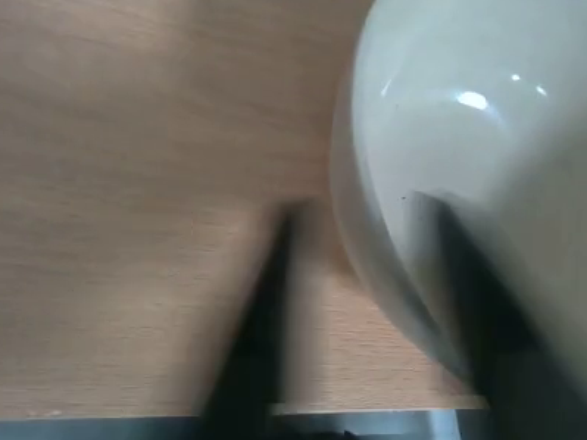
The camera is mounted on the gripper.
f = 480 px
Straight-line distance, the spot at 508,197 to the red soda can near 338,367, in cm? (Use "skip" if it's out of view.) skip
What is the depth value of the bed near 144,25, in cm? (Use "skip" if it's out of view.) skip
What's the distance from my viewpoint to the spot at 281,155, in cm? 17.6 centimetres
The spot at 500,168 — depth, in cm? 15.9 centimetres
